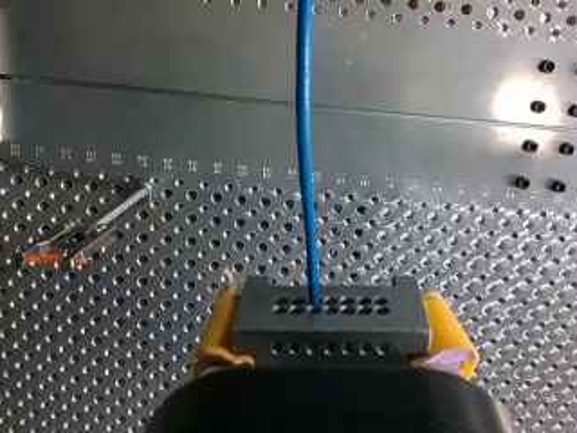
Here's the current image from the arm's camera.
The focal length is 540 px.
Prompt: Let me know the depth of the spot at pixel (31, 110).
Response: About 43.9 cm.

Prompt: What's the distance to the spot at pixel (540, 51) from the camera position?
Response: About 40.5 cm.

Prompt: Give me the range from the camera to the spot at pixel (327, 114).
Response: About 42.7 cm.

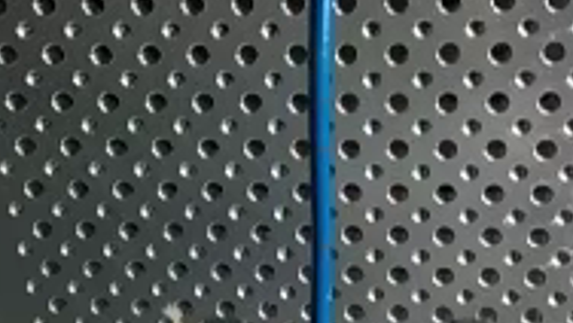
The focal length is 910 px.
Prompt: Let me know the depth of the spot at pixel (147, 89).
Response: About 38.6 cm.

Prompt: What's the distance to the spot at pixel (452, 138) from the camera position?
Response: About 37.5 cm.

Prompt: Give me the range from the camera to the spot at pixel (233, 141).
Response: About 39.0 cm.

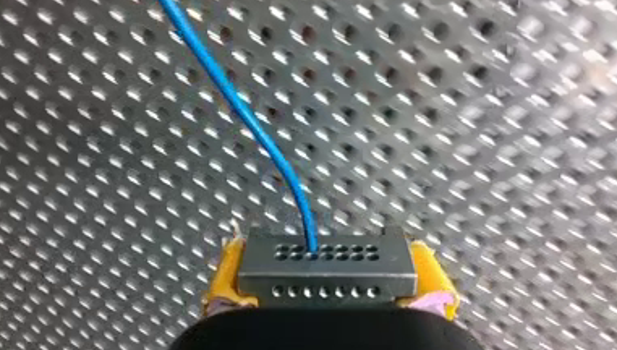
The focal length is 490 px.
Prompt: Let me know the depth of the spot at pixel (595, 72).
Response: About 21.1 cm.

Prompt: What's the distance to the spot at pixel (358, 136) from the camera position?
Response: About 24.6 cm.

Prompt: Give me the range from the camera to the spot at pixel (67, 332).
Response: About 36.0 cm.

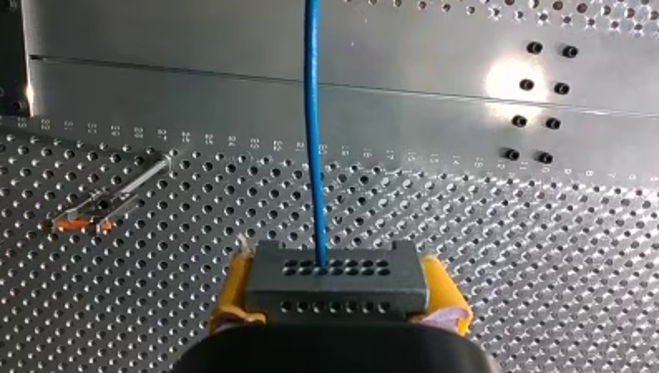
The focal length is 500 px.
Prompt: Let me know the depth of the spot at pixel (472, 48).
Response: About 41.9 cm.

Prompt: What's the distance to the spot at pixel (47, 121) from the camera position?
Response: About 43.2 cm.

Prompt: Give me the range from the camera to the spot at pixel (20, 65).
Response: About 41.6 cm.

